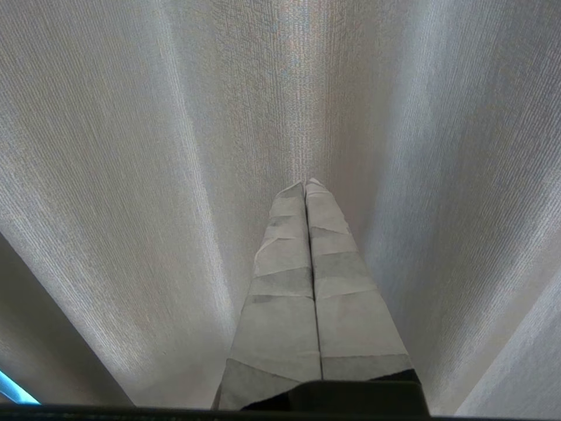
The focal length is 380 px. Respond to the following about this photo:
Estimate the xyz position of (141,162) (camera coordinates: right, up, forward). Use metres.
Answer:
(-0.060, 0.021, 0.161)

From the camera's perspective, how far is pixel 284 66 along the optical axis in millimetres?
139

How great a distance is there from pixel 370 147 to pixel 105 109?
0.110 meters

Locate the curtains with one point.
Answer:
(90,145)

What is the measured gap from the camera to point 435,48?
14.1 cm

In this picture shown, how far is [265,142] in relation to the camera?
0.158 m

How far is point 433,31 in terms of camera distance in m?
0.141

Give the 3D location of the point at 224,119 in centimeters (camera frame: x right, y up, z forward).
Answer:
(-2.3, 3.7, 15.4)

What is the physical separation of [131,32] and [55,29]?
2.5 cm

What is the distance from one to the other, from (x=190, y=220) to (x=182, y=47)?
0.258 feet

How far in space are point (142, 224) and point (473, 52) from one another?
157 millimetres

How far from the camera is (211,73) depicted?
0.469 ft

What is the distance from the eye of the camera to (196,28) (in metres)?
0.139

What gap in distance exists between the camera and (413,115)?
15.6 centimetres

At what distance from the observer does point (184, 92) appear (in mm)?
147
